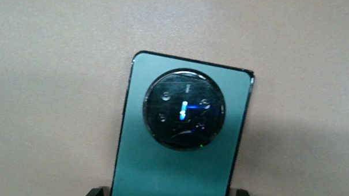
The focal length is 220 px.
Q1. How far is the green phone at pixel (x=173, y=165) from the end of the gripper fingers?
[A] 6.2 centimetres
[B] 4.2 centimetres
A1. [B]

